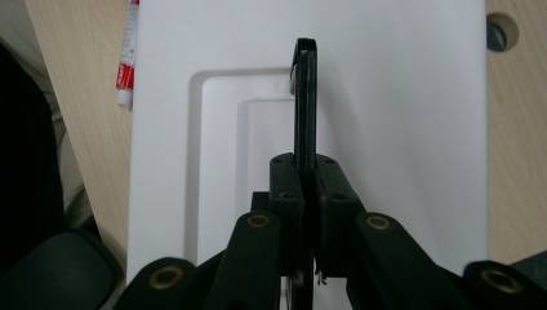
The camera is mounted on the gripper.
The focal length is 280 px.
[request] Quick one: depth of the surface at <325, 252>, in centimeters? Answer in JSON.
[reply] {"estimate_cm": 7.6}
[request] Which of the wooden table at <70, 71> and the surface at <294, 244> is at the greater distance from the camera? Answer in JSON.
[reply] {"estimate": "wooden table at <70, 71>"}
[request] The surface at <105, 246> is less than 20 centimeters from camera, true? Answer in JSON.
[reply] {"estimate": false}
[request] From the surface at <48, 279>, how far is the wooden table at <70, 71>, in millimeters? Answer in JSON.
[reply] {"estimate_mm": 228}
